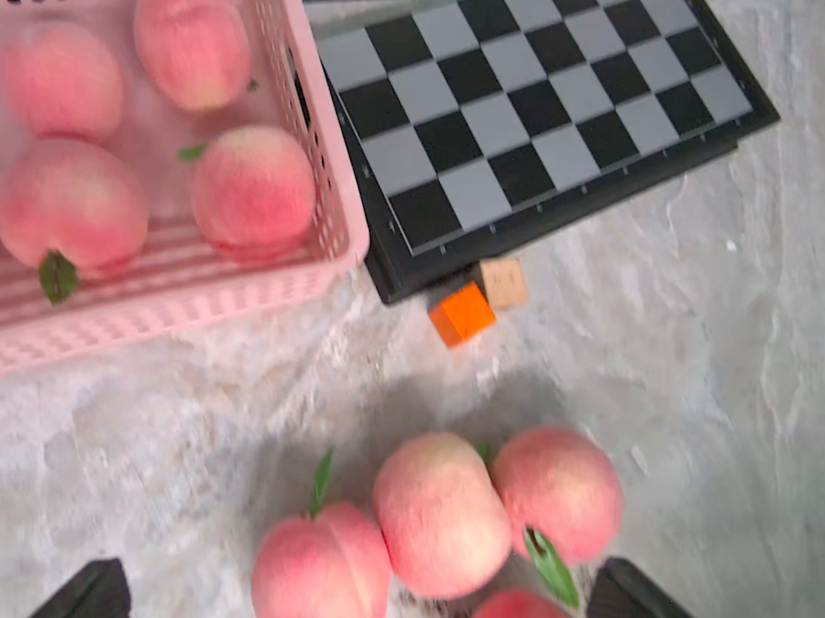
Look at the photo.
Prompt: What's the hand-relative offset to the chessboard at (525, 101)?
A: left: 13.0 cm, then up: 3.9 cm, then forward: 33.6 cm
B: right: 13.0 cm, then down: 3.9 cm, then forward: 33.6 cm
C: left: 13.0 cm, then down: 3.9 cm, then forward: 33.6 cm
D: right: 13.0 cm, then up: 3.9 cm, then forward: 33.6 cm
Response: D: right: 13.0 cm, then up: 3.9 cm, then forward: 33.6 cm

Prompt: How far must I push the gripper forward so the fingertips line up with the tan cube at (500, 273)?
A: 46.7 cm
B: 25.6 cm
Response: B: 25.6 cm

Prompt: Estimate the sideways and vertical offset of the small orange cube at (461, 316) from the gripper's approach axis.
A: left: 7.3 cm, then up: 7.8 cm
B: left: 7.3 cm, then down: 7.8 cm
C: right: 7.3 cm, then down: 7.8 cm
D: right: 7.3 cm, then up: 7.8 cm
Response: C: right: 7.3 cm, then down: 7.8 cm

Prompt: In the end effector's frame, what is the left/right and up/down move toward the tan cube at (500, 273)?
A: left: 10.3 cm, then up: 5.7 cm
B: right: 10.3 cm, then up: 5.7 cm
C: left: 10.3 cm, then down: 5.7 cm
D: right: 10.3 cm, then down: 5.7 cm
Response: D: right: 10.3 cm, then down: 5.7 cm

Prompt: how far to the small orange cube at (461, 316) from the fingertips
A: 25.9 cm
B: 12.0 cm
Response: A: 25.9 cm

